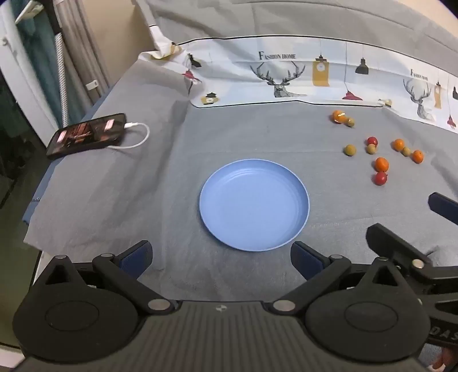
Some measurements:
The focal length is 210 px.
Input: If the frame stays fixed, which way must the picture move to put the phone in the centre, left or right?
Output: right
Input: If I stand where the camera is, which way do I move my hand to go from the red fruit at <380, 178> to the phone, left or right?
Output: left
